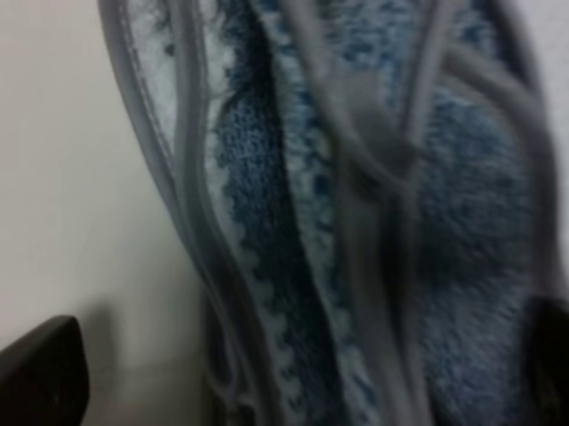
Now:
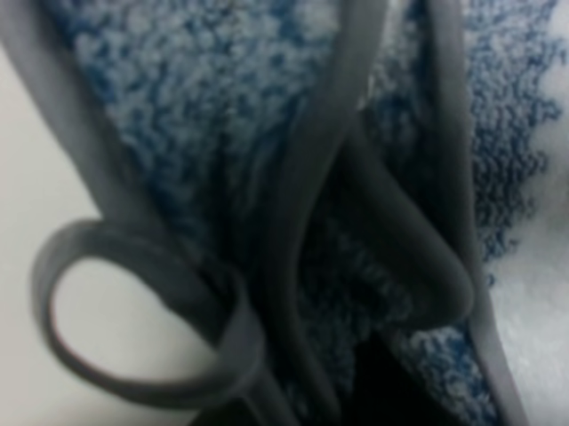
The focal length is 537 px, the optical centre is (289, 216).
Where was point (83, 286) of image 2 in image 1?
out of view
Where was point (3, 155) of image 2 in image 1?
out of view
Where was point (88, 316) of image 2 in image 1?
out of view
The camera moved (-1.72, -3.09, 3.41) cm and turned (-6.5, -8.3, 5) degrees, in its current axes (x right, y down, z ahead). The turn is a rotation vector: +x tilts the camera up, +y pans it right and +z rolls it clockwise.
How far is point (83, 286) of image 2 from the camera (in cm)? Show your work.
In image 1: out of view, so can't triangulate
Estimated depth ≈ 10.4 cm
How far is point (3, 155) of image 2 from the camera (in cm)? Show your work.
In image 1: out of view, so can't triangulate
Estimated depth ≈ 9.2 cm
